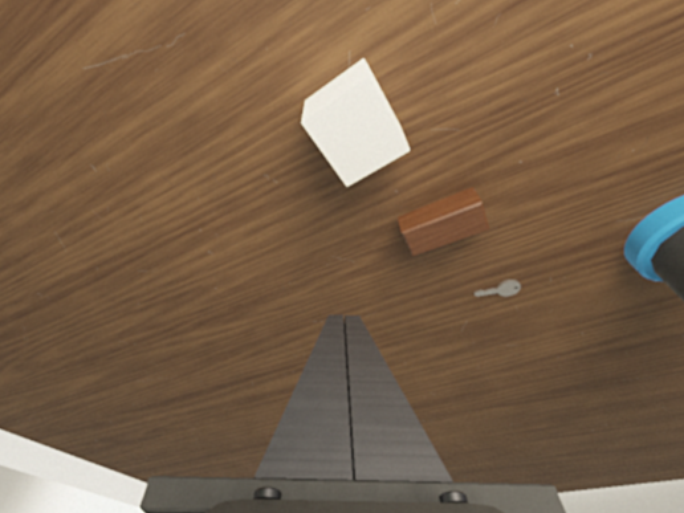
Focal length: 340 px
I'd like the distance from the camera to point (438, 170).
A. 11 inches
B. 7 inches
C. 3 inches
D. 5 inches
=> A
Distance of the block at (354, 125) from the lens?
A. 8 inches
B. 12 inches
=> A
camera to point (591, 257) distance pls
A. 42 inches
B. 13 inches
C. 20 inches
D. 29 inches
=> B
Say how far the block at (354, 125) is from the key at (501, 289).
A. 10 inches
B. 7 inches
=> A
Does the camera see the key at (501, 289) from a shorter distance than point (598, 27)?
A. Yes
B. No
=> B
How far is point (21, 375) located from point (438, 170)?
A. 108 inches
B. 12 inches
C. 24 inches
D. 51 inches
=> C
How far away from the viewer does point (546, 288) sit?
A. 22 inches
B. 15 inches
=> B
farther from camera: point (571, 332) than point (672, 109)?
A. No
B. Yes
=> B
